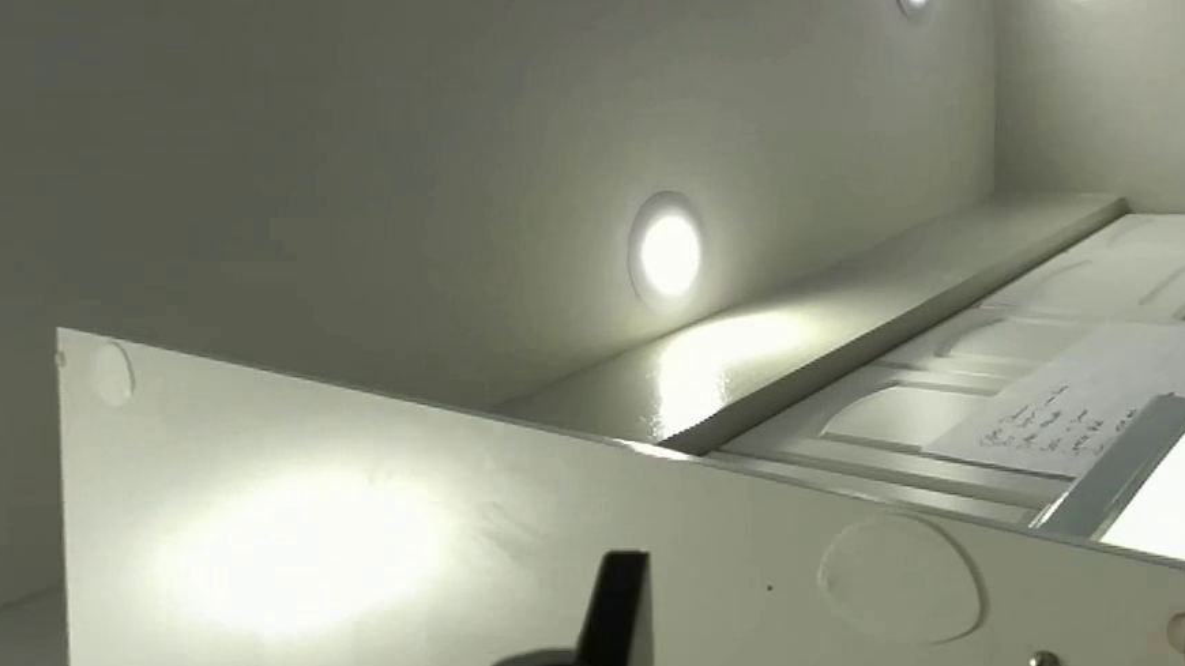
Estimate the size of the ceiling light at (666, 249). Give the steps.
Actual size ≈ 17.1 cm
Edges: (666, 192), (666, 303)
Size in pixels = 303 − 192 = 111 px
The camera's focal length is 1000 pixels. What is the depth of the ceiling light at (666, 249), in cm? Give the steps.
Depth = focal length × actual size / size in pixels = 1000 × 17.1 / 111 = 154.1 cm
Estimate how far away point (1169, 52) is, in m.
2.00
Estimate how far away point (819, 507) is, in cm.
29.9
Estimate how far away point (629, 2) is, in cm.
142.4
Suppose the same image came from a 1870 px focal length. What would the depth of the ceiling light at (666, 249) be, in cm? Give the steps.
Depth = focal length × actual size / size in pixels = 1870 × 17.1 / 111 = 288.1 cm
